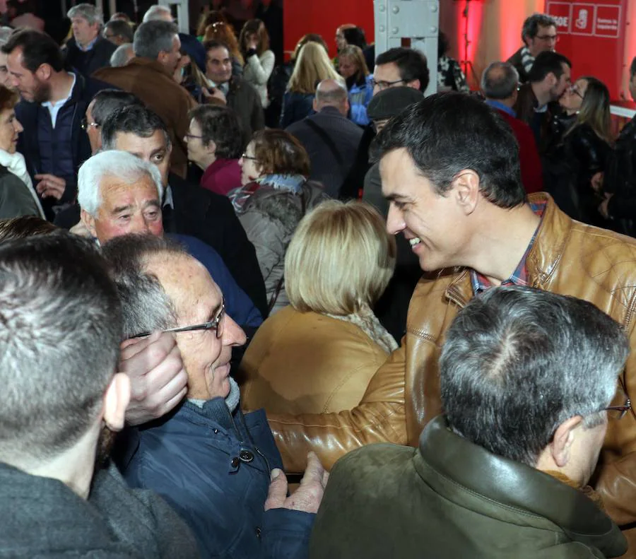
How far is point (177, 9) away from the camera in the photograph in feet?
35.0

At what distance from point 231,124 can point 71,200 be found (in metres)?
1.21

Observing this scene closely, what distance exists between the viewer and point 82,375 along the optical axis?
1.20 m

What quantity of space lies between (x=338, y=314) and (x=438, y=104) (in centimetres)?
98

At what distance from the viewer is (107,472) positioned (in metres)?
1.42

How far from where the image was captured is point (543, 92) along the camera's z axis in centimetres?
734

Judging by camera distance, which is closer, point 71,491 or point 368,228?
point 71,491

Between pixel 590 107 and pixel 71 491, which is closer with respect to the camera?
pixel 71 491

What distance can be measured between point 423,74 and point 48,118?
2488 mm

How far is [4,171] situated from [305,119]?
2856 mm

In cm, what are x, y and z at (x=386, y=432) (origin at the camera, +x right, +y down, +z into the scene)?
(21, 48, 263)

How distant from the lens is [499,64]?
6.43 metres

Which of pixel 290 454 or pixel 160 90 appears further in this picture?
pixel 160 90

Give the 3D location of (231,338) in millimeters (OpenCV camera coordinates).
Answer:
(-221, 150, 2148)

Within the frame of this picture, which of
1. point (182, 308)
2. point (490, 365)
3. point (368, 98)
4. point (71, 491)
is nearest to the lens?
point (71, 491)

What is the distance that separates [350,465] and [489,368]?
40 centimetres

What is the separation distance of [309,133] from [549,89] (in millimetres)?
2392

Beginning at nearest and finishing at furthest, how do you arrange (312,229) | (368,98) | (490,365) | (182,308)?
(490,365), (182,308), (312,229), (368,98)

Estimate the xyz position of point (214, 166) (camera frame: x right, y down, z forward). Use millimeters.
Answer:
(-683, -746, 5562)

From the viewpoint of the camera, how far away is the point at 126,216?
307 centimetres

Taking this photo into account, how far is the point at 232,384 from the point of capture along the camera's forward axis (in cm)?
220

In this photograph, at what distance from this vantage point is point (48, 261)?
121cm

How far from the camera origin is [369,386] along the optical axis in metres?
2.71
